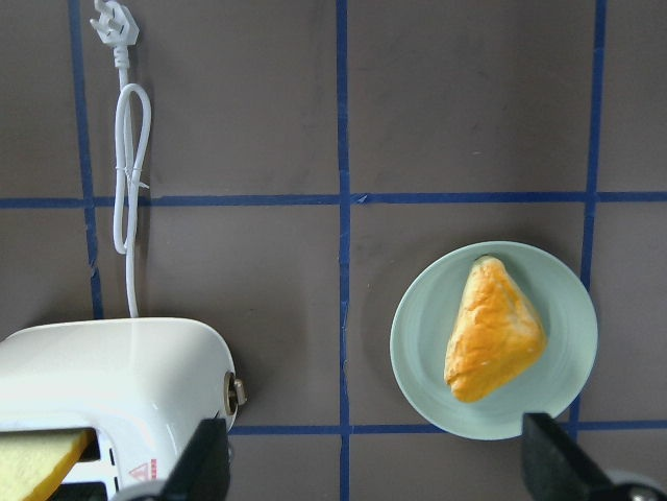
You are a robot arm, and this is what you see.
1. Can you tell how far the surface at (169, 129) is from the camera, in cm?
About 45.6 cm.
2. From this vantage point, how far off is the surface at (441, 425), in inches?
About 18.7 in.
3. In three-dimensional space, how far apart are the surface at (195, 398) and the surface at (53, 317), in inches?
About 8.1 in.
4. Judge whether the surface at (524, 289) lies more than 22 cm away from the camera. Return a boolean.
True
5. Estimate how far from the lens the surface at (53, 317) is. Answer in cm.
About 48.1 cm.
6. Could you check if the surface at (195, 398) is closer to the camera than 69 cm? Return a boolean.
True
